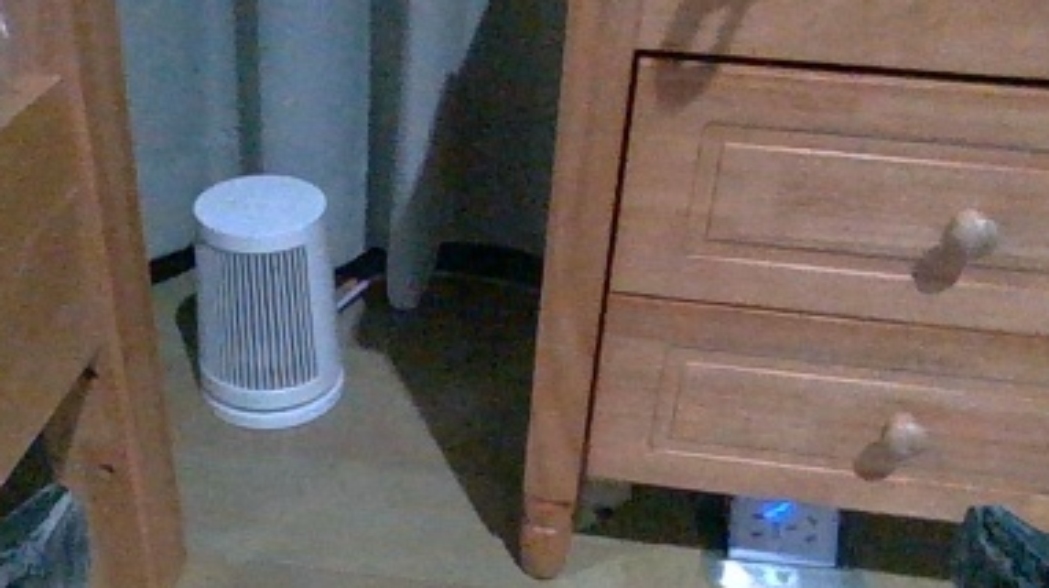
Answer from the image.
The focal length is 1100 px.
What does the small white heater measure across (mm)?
roughly 116 mm
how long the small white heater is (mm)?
It's about 213 mm long.
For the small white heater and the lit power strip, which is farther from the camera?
It would be the small white heater.
